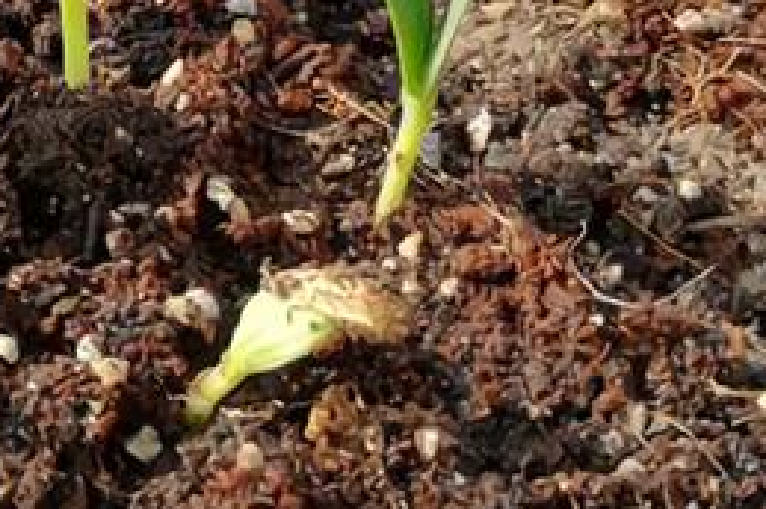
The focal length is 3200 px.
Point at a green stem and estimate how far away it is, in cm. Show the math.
Location: (403, 155)
Endpoints: (380, 226), (424, 96)
Apparent size = sqrt((424 - 380)^2 + (226 - 96)^2) = 137 px
Actual size: about 1.4 cm
Distance = focal length * actual size / apparent size = 3200 * 1.4 / 137 = 32.7 cm
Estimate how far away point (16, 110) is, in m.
0.341
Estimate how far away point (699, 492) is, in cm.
31.4
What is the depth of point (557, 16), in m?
0.364
